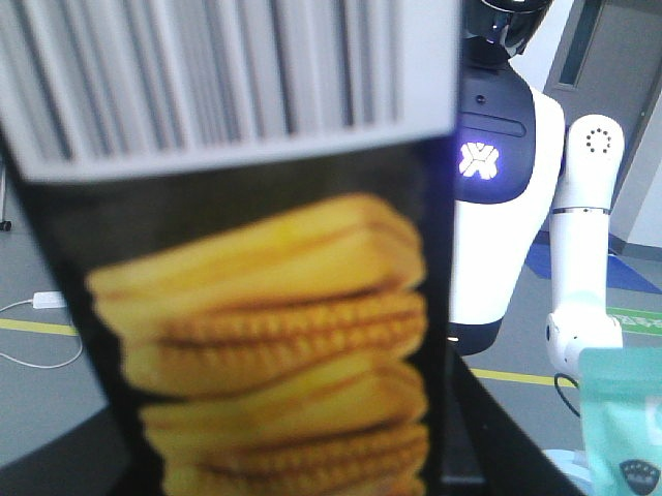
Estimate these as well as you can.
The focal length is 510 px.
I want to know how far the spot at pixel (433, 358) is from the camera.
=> 66 mm, roughly.
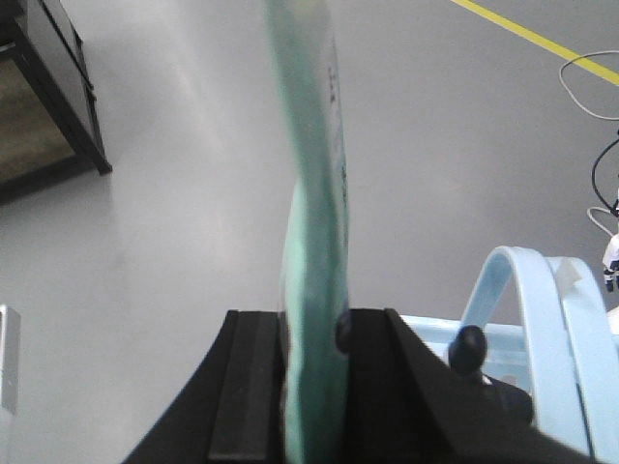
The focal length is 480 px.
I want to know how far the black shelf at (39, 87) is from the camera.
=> 1607 mm, roughly.
